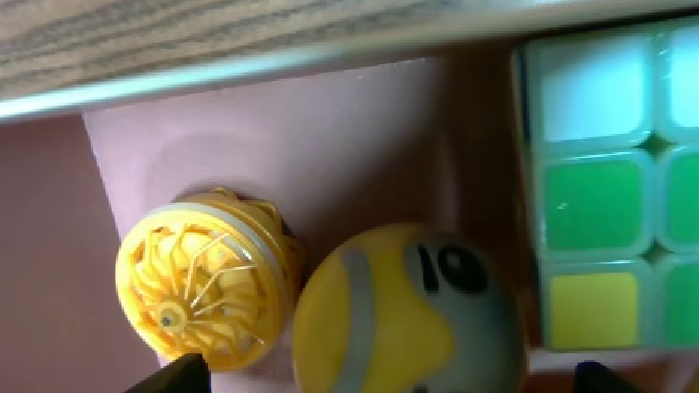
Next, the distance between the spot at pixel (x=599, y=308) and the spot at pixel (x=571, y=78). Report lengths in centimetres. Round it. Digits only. 4
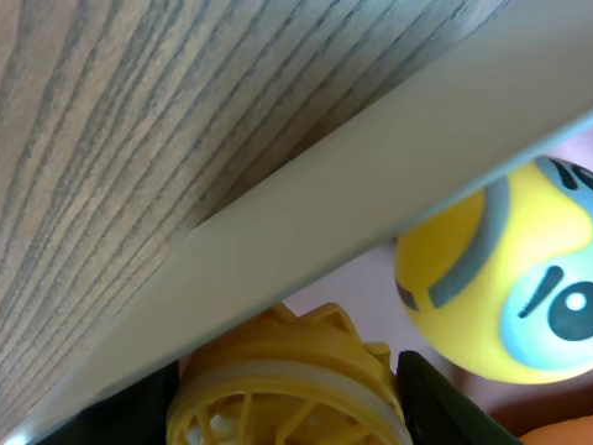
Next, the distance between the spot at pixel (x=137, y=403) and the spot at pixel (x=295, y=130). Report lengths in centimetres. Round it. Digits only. 9
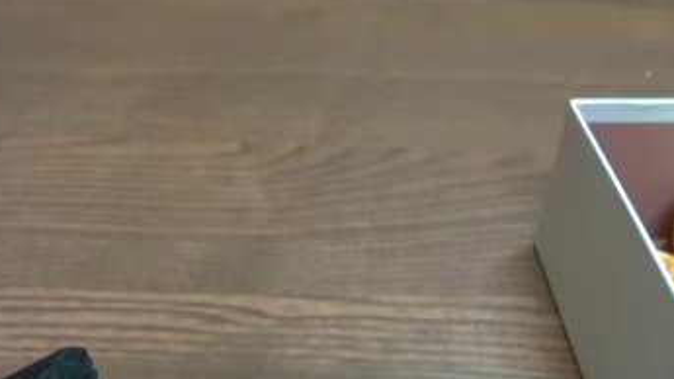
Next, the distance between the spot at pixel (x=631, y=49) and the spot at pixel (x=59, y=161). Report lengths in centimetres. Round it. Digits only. 44
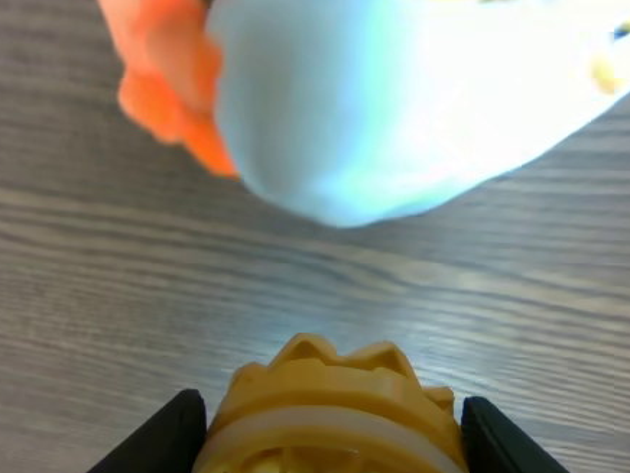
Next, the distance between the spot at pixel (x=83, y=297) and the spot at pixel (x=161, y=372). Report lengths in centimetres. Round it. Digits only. 5
